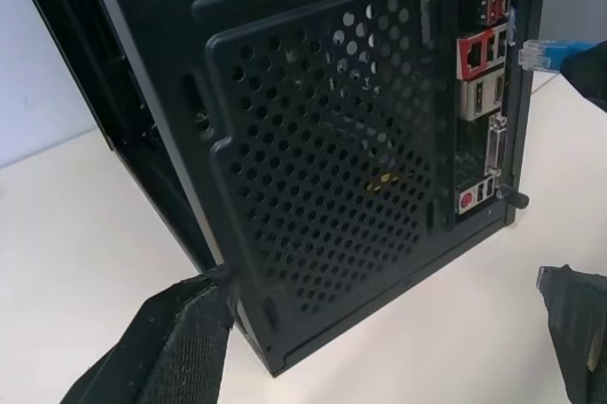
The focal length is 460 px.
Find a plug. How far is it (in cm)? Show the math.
Pixel: (545, 48)
Endpoints: (556, 73), (557, 42)
Size in pixels = √((557 − 556)² + (73 − 42)²) = 31 px
Real size ≈ 1.3 cm
Distance from the camera = focal length × real size / size in pixels = 460 × 1.3 / 31 = 19.3 cm
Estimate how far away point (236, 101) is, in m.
0.158
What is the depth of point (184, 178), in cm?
16.9
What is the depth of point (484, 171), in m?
0.268
